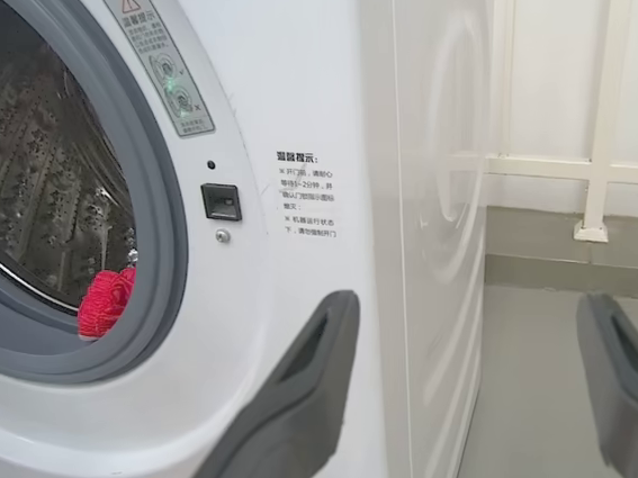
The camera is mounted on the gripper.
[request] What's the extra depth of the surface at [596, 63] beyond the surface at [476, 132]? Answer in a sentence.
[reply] Subtracting the depth of the surface at [476, 132] from that of the surface at [596, 63] gives 20.6 inches.
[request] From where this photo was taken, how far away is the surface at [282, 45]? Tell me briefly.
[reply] The depth of the surface at [282, 45] is 10.9 inches.
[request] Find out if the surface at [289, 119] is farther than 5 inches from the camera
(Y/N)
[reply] Y
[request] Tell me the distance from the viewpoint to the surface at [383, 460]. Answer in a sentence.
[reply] The estimated depth of the surface at [383, 460] from the camera is 14.5 inches.
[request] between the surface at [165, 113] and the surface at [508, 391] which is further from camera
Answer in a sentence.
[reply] As for the surface at [165, 113] and the surface at [508, 391], the farther away is the surface at [508, 391].
